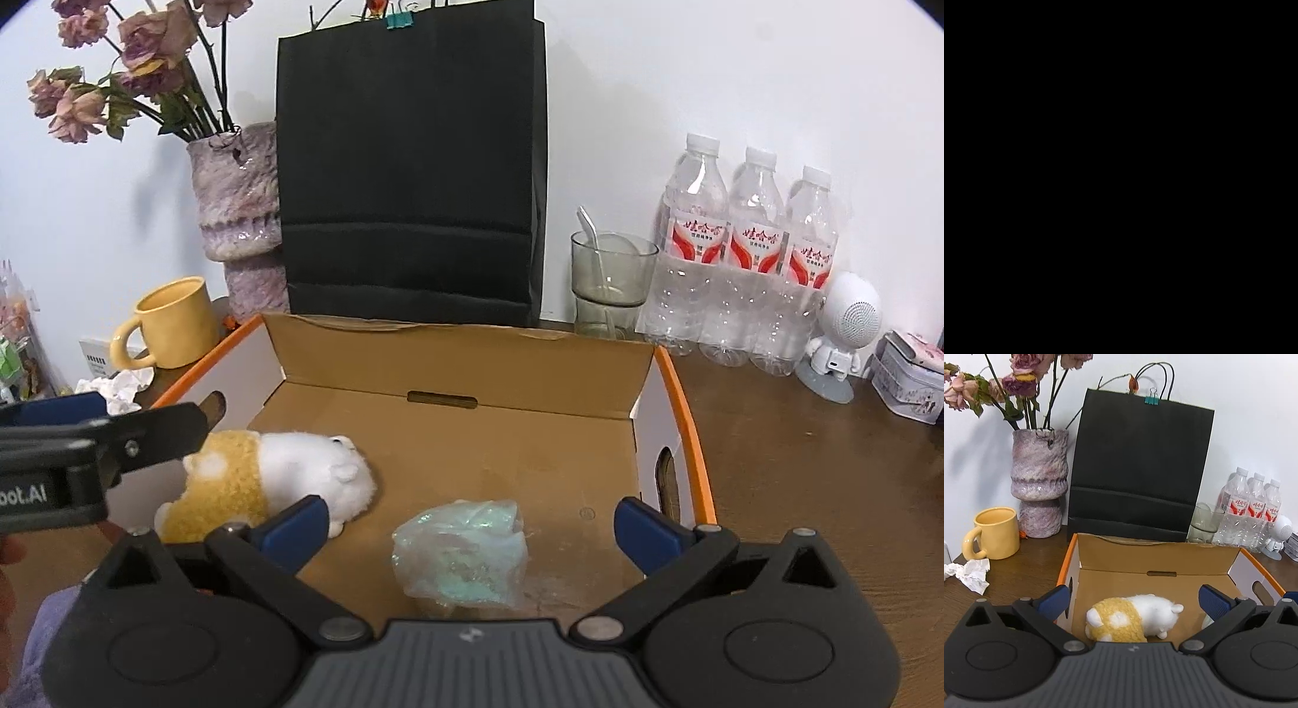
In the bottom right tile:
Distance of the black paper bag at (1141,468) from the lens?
About 0.378m.
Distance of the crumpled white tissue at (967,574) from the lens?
About 0.272m.
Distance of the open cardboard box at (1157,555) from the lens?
About 0.363m.
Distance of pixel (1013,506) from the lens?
About 0.525m.
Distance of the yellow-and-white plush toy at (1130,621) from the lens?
About 0.204m.
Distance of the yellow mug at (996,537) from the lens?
About 0.330m.
